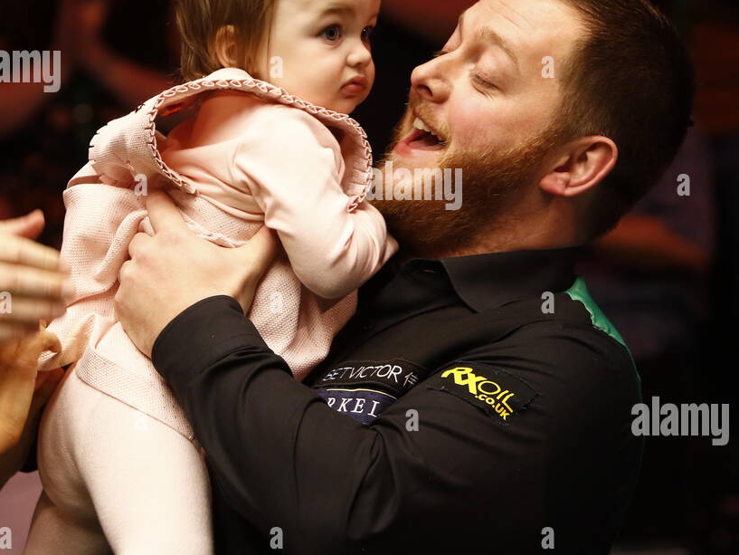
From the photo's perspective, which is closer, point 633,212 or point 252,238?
point 252,238

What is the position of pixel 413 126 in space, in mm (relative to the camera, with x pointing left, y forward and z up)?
(-77, 2297, 263)

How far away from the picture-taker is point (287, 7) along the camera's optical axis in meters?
2.12

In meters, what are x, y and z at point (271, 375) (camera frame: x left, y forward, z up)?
(0.14, 1.90, -0.14)

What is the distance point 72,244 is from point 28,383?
9.0 inches

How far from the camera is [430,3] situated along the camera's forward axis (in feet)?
10.2

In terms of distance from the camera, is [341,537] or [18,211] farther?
[18,211]

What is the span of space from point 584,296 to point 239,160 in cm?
65

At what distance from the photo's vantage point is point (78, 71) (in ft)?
11.1

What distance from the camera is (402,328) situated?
2.17 metres

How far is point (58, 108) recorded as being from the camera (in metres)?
3.40

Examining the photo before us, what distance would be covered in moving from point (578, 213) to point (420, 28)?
3.07ft

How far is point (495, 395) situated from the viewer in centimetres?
194

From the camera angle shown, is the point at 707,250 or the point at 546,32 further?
the point at 707,250

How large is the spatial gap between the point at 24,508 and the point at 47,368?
3.65ft

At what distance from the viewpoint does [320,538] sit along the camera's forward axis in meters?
1.82

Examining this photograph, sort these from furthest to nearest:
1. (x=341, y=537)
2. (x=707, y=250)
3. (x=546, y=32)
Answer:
(x=707, y=250) → (x=546, y=32) → (x=341, y=537)

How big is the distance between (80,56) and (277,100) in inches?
58.0

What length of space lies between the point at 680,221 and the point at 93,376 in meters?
1.78

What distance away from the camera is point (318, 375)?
2.17 meters

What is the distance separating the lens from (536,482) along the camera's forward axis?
1923 mm

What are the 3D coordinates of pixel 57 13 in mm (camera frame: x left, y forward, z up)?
(803, 3422, 680)

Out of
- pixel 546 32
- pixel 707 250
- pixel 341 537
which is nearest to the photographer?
pixel 341 537
